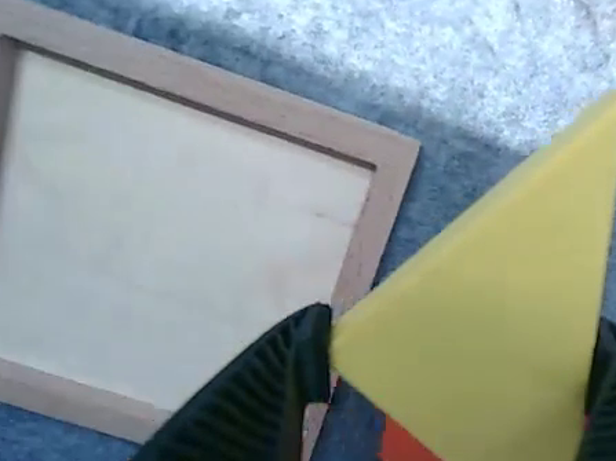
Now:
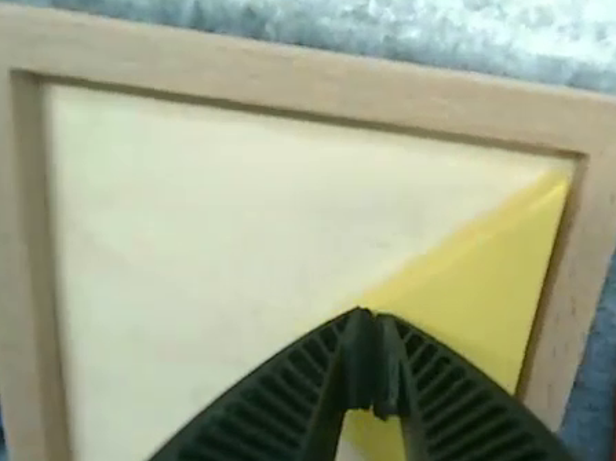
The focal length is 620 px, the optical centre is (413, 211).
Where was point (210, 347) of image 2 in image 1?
[98, 262]
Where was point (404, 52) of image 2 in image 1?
[271, 79]
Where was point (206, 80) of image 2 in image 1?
[132, 71]
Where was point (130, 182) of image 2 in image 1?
[66, 130]
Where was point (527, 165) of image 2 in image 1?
[340, 170]
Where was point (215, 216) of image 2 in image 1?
[121, 165]
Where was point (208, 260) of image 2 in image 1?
[110, 196]
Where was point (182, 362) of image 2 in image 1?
[75, 270]
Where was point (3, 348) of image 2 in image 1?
out of view
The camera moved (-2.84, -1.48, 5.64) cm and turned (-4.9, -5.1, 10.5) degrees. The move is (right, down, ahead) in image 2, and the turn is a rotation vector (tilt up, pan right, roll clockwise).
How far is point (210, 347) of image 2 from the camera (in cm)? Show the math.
Match in image 1: (98, 262)
Lens distortion: small
Without the rotation = (98, 262) rotated by (4.9, 5.1, -10.5) degrees = (175, 257)
Disparity in y = 257 − 347 = -90 px
Pixels from centre = 257 − 211 = 46 px
Depth = (focal length × move down − pixels from centre × move ahead) / disparity = (620 × (-1.48) − 46 × 5.64) / (-90) = (-917.6 − 259.44) / (-90) = -1177.04 / (-90) = 13.1 cm
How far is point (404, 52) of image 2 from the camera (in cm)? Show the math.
Match in image 1: (271, 79)
Lens distortion: small
Without the rotation = (271, 79) rotated by (4.9, 5.1, -10.5) degrees = (299, 49)
Disparity in x = 299 − 404 = -105 px
Pixels from centre = 299 − 413 = -114 px
Depth = (focal length × move right − pixels from centre × move ahead) / disparity = (620 × (-2.84) − (-114) × 5.64) / (-105) = (-1760.8 − (-642.96)) / (-105) = -1117.84 / (-105) = 10.6 cm
